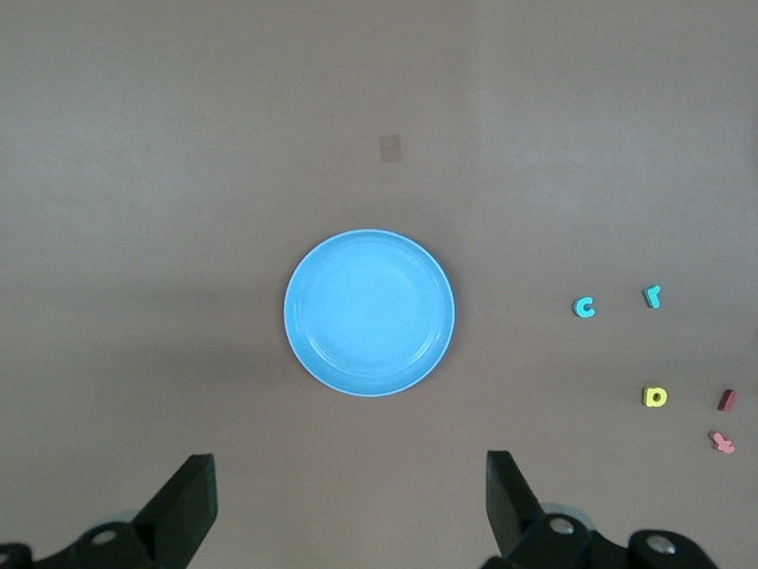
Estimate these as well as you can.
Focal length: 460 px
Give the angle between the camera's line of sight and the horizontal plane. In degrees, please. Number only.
82

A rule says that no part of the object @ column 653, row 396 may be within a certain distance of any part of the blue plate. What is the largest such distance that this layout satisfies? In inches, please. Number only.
10.0

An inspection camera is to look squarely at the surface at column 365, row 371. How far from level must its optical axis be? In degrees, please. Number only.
68

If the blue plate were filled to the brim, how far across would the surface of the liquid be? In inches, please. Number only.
7.0

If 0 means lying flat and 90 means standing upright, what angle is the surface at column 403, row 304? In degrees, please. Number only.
2

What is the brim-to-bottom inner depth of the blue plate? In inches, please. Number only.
0.7

